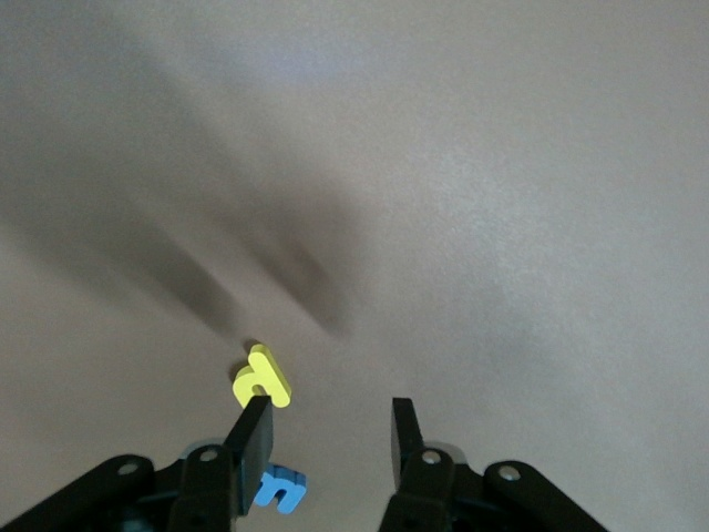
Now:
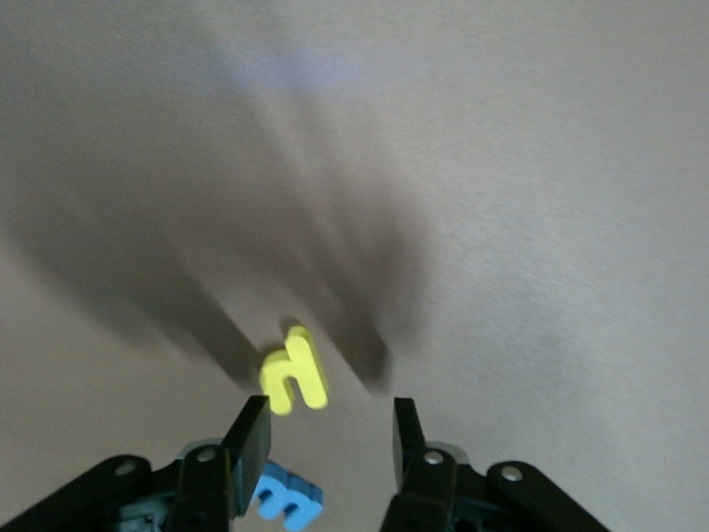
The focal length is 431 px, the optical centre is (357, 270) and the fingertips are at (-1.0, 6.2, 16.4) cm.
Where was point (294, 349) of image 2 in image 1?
[256, 363]
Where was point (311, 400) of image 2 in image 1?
[277, 401]
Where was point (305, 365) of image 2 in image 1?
[268, 375]
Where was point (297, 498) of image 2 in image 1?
[284, 484]
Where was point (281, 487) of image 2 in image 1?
[269, 476]
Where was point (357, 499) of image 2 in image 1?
[335, 478]
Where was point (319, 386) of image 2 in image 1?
[282, 390]
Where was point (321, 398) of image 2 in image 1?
[285, 399]
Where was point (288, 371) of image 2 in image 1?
[255, 381]
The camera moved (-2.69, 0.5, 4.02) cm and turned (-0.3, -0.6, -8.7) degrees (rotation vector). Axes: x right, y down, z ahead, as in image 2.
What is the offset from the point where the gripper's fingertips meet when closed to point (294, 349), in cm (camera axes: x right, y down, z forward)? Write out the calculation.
In image 1: (256, 363)
Lens distortion: small
Corrected for the turn = (256, 363) rotated by (0.3, 0.6, 8.7) degrees = (248, 344)
Parallax in x = 248 - 294 = -46 px
Pixels from centre = 248 - 357 = -109 px
Depth = (focal length * move right - pixels from centre * move ahead) / parallax = (431 * (-2.69) - (-109) * 4.02) / (-46) = (-1159.39 - (-438.18)) / (-46) = -721.21 / (-46) = 15.7 cm
Right of the camera = (x - centre x) * depth / focal length = (294 - 357) * 15.7 / 431 = -2.3 cm
Down from the camera = (y - centre y) * depth / focal length = (349 - 270) * 15.7 / 431 = 2.9 cm
From the fingertips = (right, down, depth) - fingertips = (-2.3, 2.9, 15.7) - (-1.0, 6.2, 16.4) = (-1.3, -3.3, -0.7) cm
Between the fingers? no
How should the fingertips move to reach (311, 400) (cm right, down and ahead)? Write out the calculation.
In image 1: (277, 401)
Lens distortion: small
Corrected for the turn = (277, 401) rotated by (0.3, 0.6, 8.7) degrees = (263, 385)
Parallax in x = 263 - 311 = -48 px
Pixels from centre = 263 - 357 = -94 px
Depth = (focal length * move right - pixels from centre * move ahead) / parallax = (431 * (-2.69) - (-94) * 4.02) / (-48) = (-1159.39 - (-377.88)) / (-48) = -781.51 / (-48) = 16.3 cm
Right of the camera = (x - centre x) * depth / focal length = (311 - 357) * 16.3 / 431 = -1.7 cm
Down from the camera = (y - centre y) * depth / focal length = (400 - 270) * 16.3 / 431 = 4.9 cm
From the fingertips = (right, down, depth) - fingertips = (-1.7, 4.9, 16.3) - (-1.0, 6.2, 16.4) = (-0.7, -1.3, -0.1) cm
Between the fingers? maybe
